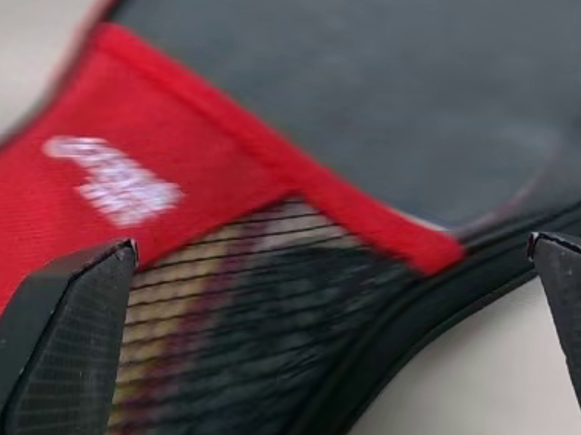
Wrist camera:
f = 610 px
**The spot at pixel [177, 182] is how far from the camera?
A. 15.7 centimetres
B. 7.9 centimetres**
A

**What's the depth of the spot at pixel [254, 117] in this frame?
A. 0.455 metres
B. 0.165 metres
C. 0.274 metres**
B

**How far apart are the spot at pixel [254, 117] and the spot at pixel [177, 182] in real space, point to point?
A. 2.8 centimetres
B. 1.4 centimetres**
A

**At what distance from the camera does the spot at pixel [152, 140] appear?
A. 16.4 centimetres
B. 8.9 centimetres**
A

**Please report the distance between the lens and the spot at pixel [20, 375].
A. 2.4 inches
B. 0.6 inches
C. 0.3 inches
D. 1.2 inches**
A

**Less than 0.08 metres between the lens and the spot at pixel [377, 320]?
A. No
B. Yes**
A

